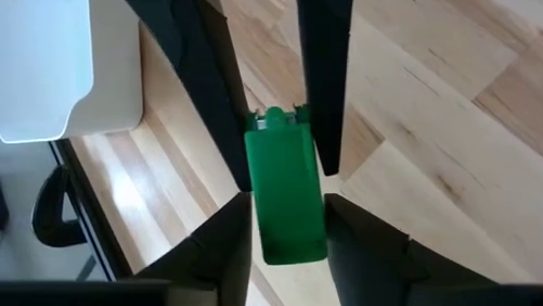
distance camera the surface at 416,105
0.200 m
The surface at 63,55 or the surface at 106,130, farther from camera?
The surface at 63,55
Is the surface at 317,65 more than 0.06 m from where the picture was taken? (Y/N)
Y
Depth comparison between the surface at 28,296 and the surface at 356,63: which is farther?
The surface at 356,63
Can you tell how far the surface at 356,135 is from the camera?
0.221 m
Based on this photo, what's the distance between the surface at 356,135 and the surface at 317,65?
0.145 m
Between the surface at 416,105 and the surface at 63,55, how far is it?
0.396 m
